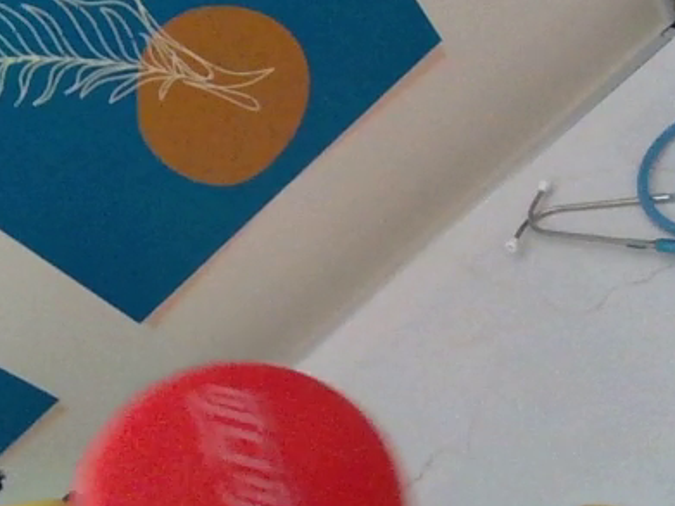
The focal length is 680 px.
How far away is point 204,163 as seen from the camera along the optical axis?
63.5 cm

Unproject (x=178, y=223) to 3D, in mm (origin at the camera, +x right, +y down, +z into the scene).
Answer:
(-154, -28, 656)

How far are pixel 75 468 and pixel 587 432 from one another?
0.56m

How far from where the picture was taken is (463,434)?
1.792 ft

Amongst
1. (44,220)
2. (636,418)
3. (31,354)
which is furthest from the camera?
(31,354)

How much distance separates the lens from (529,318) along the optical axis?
0.57 metres

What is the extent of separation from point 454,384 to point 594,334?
0.12 metres

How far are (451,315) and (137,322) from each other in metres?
0.32

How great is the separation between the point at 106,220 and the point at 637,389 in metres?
0.47

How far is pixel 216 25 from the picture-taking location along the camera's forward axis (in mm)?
580

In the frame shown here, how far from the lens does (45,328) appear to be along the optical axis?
2.155ft

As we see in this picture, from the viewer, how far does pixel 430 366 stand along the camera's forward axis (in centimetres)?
60.6

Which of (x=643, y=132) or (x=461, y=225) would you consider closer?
(x=643, y=132)

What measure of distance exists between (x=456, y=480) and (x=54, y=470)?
0.48 meters

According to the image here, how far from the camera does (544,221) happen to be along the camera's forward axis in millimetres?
626

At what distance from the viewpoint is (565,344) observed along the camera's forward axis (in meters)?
0.54

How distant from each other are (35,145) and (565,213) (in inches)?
18.37

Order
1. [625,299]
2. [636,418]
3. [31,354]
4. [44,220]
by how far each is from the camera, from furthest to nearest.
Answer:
1. [31,354]
2. [44,220]
3. [625,299]
4. [636,418]

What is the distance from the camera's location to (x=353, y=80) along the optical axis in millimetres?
650

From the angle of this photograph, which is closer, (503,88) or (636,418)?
(636,418)

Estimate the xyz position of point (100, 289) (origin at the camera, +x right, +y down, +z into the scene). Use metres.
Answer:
(-0.232, 0.036, 0.658)

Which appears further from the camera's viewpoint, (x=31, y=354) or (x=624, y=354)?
(x=31, y=354)

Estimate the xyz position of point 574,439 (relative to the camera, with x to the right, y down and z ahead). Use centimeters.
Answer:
(17.2, 13.6, 49.0)
